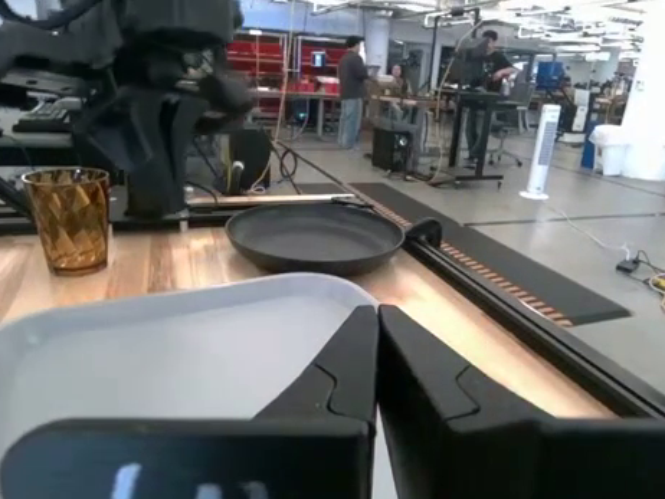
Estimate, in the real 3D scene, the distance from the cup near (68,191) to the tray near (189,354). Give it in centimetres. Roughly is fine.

roughly 24cm

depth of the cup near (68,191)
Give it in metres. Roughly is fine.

roughly 0.51m

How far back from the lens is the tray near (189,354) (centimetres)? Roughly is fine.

roughly 41cm

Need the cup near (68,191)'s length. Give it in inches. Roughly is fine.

roughly 5in

